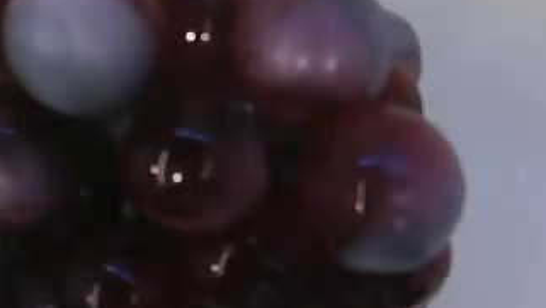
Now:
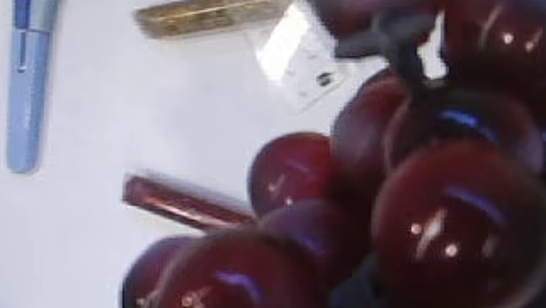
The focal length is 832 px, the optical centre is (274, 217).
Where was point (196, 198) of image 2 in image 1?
out of view
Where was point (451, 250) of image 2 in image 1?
moved
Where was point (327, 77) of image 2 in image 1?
out of view
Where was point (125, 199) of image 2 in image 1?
out of view
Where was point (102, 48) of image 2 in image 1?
out of view
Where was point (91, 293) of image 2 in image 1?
out of view
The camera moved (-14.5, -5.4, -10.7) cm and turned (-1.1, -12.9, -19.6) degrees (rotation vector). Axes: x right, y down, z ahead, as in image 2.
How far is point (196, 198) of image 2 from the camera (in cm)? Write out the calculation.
Same point in image 1: out of view, so can't triangulate
Depth ≈ 36.6 cm
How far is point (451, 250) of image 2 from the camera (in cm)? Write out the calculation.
Same point in image 1: it moved, so can't triangulate
Depth ≈ 7.9 cm
